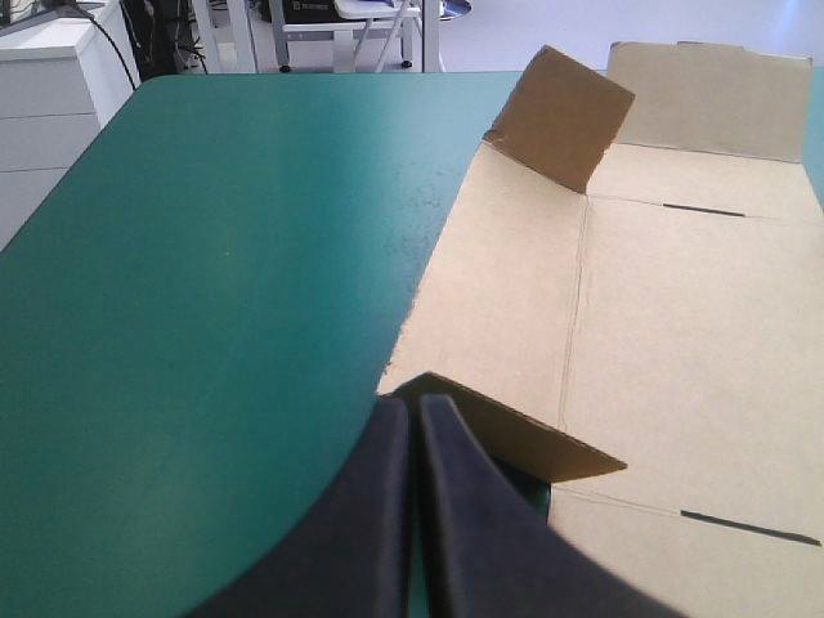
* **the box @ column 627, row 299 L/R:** right
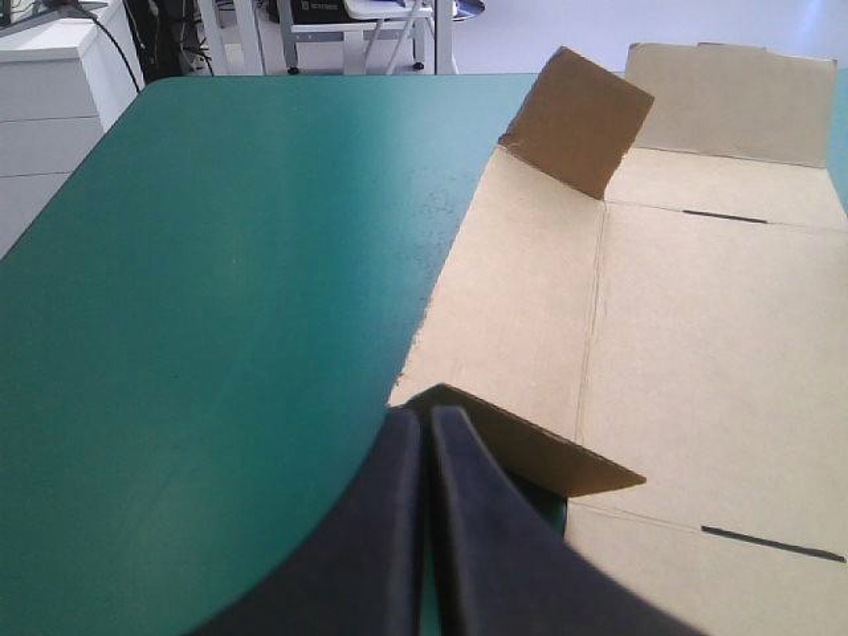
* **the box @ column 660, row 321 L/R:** right
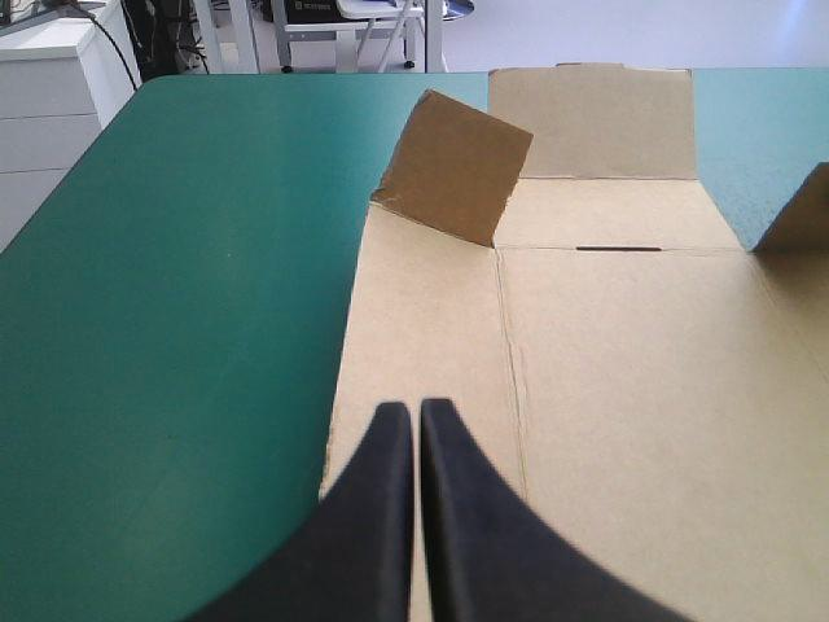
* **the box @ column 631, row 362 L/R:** right
